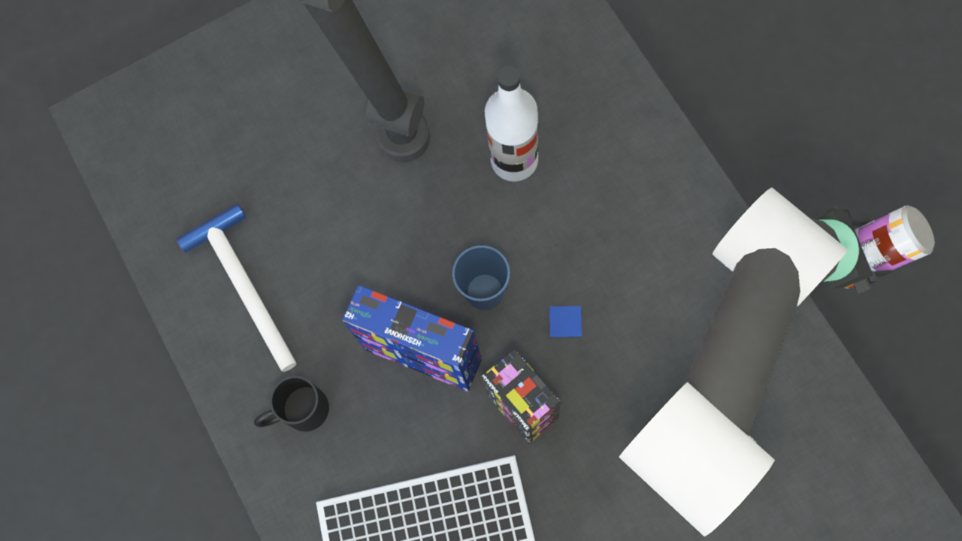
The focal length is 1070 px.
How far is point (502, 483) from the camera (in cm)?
157.6
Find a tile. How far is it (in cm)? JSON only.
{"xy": [565, 321], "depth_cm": 164.8}
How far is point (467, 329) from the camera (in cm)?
144.8
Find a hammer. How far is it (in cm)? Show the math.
Location: (239, 278)
Opposite edges: (207, 220), (291, 368)
Size in pixels = √((291 − 207)² + (368 − 220)²) = 170 px
Actual size ≈ 27.7 cm
Distance from the camera = focal length × actual size ÷ size in pixels = 1070 × 27.7 ÷ 170 = 174.3 cm
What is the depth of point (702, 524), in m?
0.997
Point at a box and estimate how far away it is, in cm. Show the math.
Location: (521, 396)
Opposite edges: (502, 412), (540, 379)
Size in pixels = √((540 − 502)² + (412 − 379)²) = 50 px
Actual size ≈ 7.2 cm
Distance from the camera = focal length × actual size ÷ size in pixels = 1070 × 7.2 ÷ 50 = 154.1 cm
